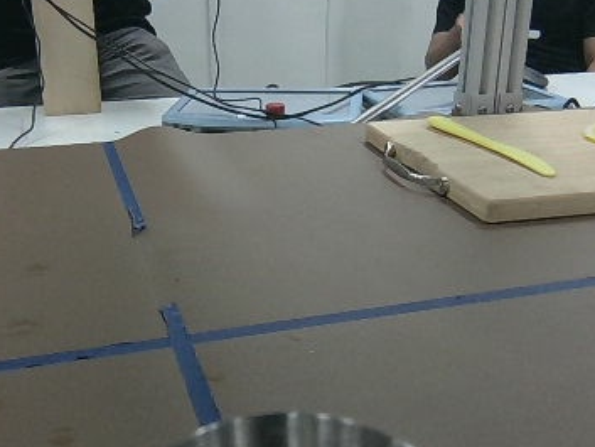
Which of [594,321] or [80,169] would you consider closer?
[594,321]

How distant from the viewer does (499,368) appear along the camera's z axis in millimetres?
369

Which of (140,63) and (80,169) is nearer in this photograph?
(80,169)

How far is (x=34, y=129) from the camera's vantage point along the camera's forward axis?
121.7cm

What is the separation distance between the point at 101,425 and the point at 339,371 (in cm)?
11.0

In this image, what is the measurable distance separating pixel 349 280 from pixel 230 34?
2339 mm

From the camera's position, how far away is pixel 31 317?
41.2 cm

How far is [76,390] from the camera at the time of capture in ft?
1.14

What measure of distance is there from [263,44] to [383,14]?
45.8 cm

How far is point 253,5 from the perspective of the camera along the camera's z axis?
8.781 ft

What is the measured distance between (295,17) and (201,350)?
8.149ft

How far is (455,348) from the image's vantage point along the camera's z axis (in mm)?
386

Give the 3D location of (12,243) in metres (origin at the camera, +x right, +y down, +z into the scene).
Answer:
(-0.186, 0.013, 0.508)

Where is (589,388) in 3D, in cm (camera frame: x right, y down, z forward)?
(13.1, 7.4, 35.3)

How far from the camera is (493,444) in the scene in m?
0.31

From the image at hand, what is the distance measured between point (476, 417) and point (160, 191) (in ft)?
1.15

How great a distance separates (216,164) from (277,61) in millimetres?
2157

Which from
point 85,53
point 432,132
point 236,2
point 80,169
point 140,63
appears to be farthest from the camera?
point 236,2

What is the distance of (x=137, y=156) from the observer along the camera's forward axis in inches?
27.62

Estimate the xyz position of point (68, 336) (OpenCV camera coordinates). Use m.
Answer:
(-0.116, 0.057, 0.392)

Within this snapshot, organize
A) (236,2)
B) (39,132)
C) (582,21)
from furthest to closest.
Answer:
1. (236,2)
2. (582,21)
3. (39,132)

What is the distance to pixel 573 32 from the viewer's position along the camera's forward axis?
1.98 m

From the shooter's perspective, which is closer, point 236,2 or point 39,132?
point 39,132
